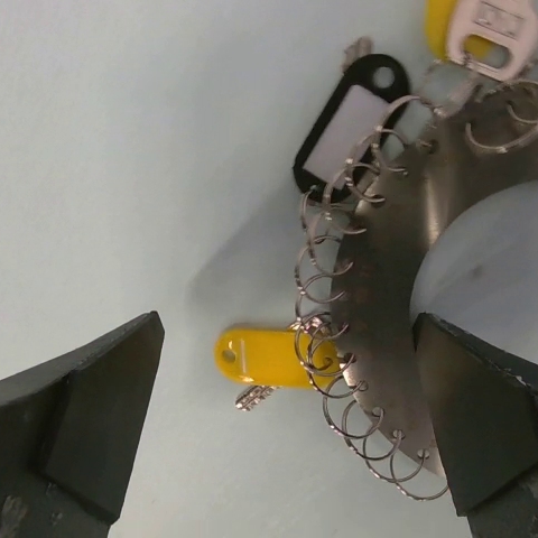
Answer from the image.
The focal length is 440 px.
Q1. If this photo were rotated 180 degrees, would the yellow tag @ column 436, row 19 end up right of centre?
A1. no

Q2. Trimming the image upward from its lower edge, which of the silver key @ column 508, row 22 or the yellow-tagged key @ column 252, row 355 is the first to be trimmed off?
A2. the yellow-tagged key

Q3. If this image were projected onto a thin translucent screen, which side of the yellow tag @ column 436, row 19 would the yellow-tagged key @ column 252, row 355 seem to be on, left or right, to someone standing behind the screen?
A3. right

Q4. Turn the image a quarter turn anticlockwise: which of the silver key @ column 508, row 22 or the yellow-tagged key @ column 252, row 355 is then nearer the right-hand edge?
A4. the yellow-tagged key

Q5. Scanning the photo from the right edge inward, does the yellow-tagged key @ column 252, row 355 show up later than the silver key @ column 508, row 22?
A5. yes

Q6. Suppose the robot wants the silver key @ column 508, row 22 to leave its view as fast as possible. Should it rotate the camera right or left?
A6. left

